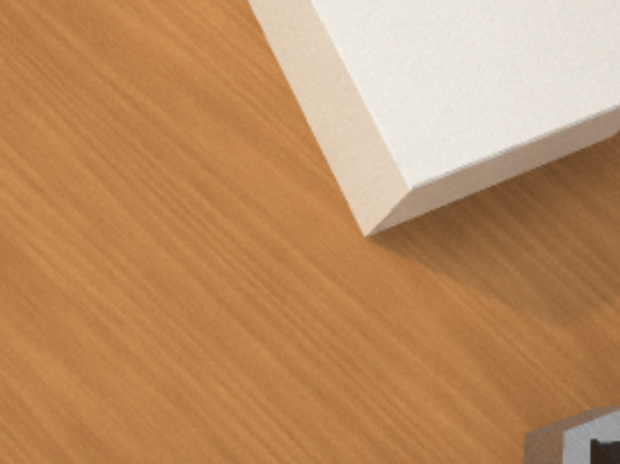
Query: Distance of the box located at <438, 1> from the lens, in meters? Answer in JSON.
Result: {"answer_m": 0.189}
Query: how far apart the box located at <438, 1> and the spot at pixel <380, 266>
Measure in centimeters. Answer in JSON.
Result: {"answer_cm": 7.5}
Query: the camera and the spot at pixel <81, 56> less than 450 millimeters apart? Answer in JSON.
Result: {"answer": true}
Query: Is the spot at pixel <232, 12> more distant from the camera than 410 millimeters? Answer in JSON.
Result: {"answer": false}
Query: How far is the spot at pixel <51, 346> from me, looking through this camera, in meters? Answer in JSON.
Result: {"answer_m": 0.182}
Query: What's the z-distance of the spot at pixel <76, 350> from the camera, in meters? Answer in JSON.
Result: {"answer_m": 0.183}
